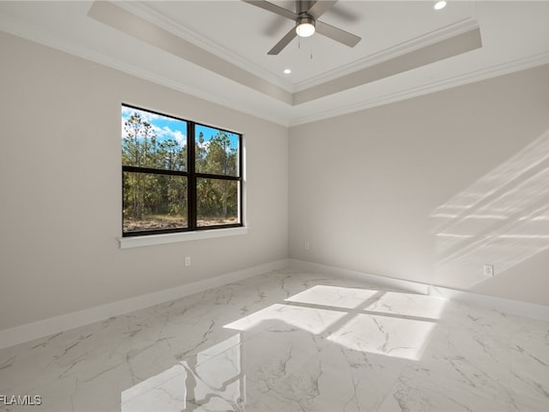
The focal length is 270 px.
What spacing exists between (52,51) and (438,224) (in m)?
4.34

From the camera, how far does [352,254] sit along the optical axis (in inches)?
161

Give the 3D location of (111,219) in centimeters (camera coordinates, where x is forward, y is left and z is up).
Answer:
(288, 166, -13)

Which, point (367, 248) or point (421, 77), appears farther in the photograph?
point (367, 248)

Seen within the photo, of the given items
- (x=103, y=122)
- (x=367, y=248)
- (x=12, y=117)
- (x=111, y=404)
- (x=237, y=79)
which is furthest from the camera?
(x=367, y=248)

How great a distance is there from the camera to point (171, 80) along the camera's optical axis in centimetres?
325

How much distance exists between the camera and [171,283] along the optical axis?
3.34 meters

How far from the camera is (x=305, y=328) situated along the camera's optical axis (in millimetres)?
2563

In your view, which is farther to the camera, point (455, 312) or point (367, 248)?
point (367, 248)

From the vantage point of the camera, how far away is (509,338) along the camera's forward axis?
2284 millimetres

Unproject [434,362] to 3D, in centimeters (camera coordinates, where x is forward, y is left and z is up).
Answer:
(198, -118, -115)

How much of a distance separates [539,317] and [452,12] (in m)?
3.03

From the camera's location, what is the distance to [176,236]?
336 cm

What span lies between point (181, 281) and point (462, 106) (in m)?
3.92

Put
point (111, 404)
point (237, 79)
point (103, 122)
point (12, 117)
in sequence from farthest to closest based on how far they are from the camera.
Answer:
point (237, 79) → point (103, 122) → point (12, 117) → point (111, 404)

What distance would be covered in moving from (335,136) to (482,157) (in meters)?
1.94

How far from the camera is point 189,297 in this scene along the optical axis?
3.40 meters

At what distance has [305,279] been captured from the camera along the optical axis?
4.07 meters

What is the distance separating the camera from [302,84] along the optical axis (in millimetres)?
3889

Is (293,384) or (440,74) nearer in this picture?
(293,384)

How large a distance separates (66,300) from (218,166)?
228 centimetres

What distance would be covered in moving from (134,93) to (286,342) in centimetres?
294

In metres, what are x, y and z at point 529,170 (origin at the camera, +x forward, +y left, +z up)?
(2.70, -2.59, 0.36)
